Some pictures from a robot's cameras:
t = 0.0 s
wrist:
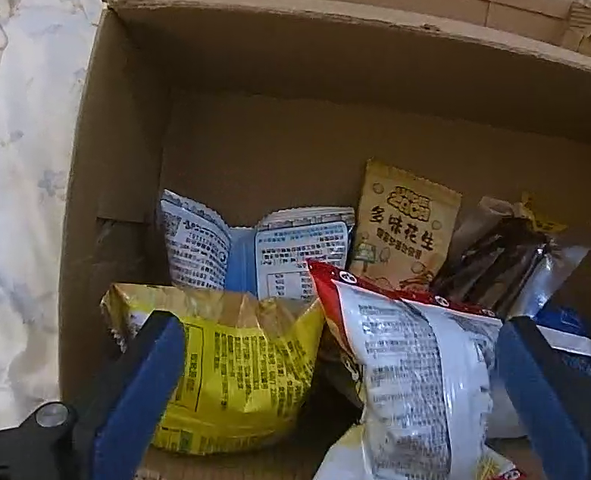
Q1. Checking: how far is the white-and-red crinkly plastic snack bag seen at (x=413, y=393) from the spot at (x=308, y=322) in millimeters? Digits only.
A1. 49

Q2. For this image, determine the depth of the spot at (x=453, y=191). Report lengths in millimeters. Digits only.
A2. 256

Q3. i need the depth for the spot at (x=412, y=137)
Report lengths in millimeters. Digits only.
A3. 255

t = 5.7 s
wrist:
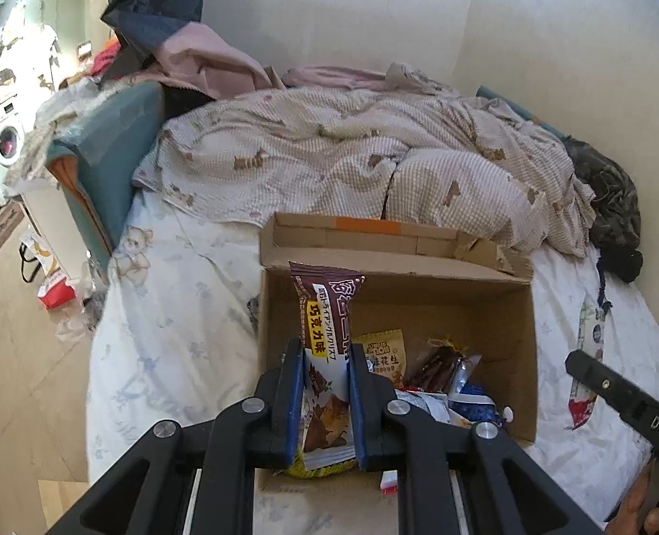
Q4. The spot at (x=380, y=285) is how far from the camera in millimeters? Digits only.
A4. 273

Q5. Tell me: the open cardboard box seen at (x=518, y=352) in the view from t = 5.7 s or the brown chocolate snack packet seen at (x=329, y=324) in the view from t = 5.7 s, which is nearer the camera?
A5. brown chocolate snack packet

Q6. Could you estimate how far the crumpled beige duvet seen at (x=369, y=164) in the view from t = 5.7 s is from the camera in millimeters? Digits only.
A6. 525

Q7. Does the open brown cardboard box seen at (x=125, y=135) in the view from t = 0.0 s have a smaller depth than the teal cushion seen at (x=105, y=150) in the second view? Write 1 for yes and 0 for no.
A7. 1

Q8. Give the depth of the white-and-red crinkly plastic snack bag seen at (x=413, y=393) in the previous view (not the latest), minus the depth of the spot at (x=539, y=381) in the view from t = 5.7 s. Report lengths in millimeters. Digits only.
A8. -186

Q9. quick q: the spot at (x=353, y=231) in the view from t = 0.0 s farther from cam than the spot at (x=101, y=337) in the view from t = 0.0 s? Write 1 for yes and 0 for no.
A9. 1

